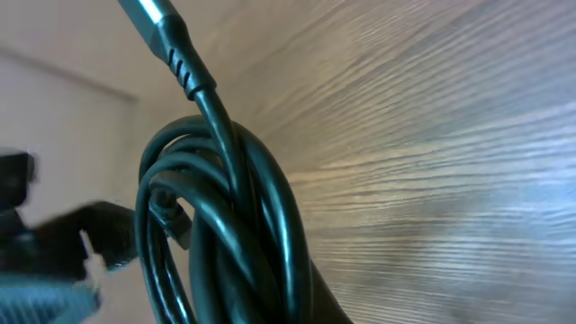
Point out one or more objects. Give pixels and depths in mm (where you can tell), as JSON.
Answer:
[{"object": "silver-tipped plug", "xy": [160, 21], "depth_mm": 79}, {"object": "looped cables", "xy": [235, 226]}]

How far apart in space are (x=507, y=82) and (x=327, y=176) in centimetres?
18.8

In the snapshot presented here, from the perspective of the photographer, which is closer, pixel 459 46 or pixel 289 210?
pixel 289 210

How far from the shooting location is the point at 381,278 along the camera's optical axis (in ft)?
0.892

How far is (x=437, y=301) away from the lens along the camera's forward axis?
236 mm

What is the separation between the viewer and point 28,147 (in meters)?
0.752

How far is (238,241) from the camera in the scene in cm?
6.9

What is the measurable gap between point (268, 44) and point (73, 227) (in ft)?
1.229

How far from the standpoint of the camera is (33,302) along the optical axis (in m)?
0.151

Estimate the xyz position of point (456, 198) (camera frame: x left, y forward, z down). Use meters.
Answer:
(-0.142, 0.241, 0.031)

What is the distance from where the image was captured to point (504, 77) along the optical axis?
0.234 meters

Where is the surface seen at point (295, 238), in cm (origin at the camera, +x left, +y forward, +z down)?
(-0.2, 7.1, 1.9)

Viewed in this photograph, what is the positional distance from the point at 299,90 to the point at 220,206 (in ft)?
1.142

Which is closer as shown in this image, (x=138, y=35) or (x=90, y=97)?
(x=138, y=35)

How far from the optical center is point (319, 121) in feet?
1.205

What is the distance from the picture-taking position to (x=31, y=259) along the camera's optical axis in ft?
0.672

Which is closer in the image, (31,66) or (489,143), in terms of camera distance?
(489,143)

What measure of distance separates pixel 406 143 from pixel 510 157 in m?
0.083
